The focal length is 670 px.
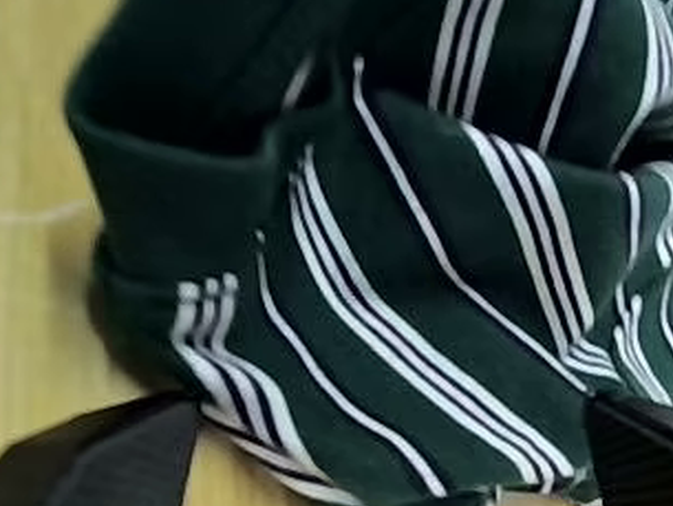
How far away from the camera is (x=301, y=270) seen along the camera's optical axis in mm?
131

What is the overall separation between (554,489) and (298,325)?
74 millimetres

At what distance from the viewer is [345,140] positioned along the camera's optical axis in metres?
0.140

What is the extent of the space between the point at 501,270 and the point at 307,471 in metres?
0.059

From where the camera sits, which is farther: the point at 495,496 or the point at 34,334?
the point at 495,496

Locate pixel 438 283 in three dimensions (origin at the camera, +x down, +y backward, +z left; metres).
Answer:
(0.007, -0.143, -0.021)

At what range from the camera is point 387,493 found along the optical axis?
0.129 metres

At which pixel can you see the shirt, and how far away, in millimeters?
[382,303], 138 millimeters

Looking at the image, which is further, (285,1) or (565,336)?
(565,336)

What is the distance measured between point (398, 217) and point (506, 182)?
0.023m

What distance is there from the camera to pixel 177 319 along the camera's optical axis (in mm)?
107

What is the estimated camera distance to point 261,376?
0.398ft

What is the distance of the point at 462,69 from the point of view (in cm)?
14.0

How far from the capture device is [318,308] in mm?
131

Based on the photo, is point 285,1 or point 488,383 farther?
point 488,383

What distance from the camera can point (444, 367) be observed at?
14.0 centimetres

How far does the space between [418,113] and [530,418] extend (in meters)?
0.069

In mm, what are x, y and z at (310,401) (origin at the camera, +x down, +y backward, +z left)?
(28, -126, 5)
